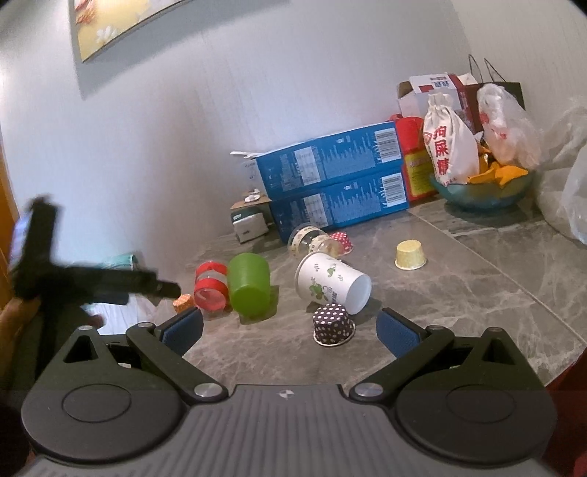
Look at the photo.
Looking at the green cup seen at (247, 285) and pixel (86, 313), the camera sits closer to pixel (86, 313).
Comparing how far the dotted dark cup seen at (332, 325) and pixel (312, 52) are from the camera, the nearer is the dotted dark cup seen at (332, 325).
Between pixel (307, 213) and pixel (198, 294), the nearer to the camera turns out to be pixel (198, 294).
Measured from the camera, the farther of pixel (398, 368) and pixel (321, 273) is pixel (321, 273).
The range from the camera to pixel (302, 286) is 13.8 inches.
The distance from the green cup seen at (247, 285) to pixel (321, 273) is 4.4 inches.
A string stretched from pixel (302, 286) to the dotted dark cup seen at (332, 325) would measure 3.1 inches.
